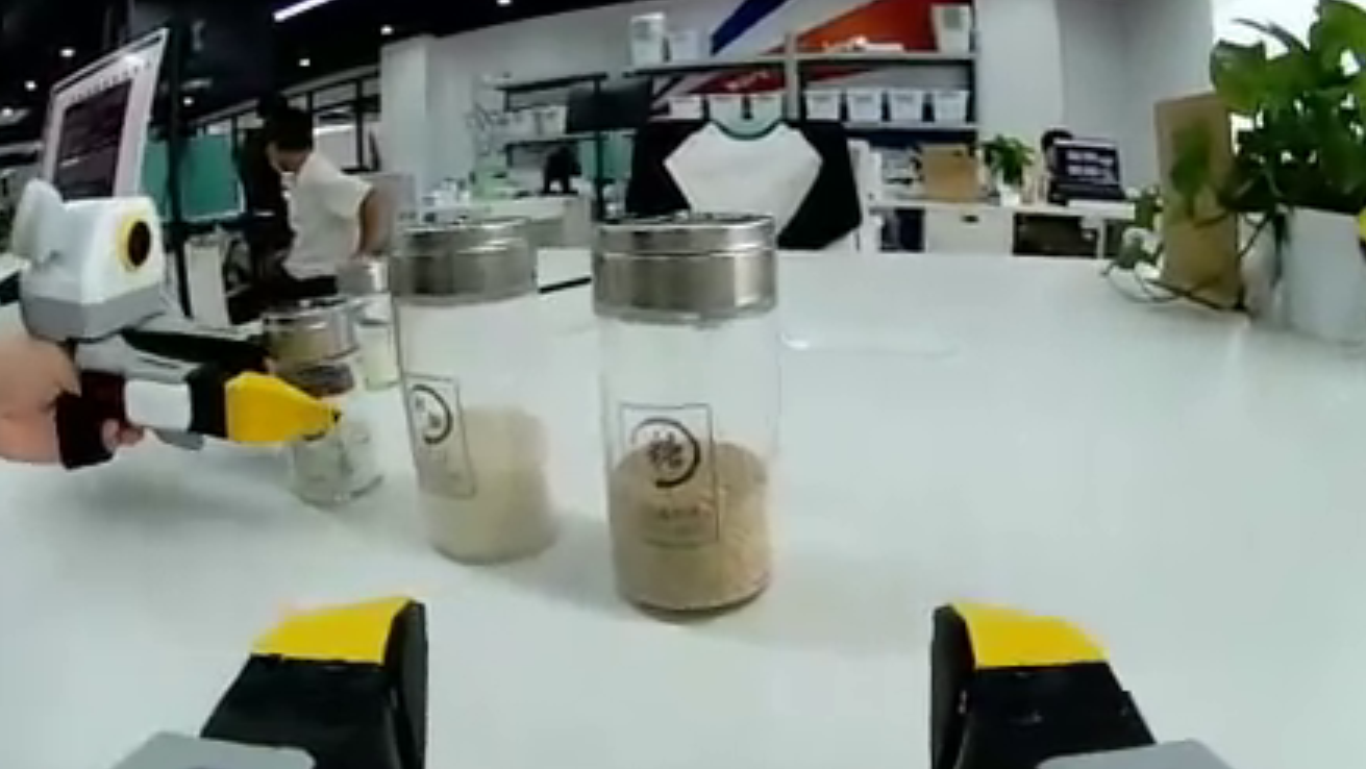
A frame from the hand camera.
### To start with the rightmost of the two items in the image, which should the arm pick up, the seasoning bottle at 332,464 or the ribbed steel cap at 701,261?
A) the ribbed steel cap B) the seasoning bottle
A

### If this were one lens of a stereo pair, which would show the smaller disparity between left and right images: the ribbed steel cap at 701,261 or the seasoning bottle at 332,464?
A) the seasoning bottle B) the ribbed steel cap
A

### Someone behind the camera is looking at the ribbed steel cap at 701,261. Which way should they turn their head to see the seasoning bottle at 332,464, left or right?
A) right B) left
B

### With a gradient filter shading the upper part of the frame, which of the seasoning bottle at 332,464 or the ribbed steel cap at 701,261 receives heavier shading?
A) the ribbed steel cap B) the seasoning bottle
A

